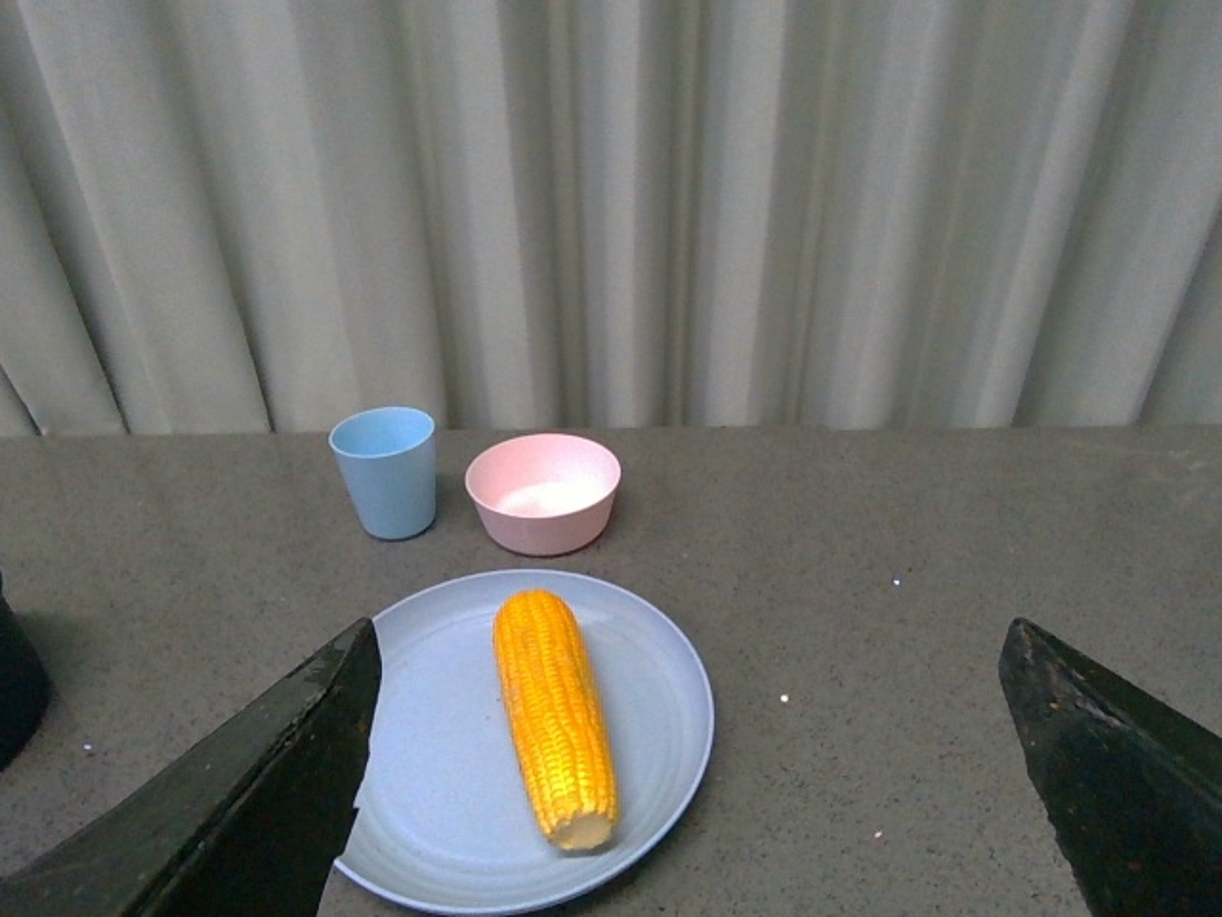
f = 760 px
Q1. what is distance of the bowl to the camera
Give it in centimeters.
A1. 63.6

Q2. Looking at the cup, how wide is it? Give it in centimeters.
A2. 6.7

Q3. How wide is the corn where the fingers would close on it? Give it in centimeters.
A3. 4.7

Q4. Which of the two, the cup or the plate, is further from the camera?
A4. cup

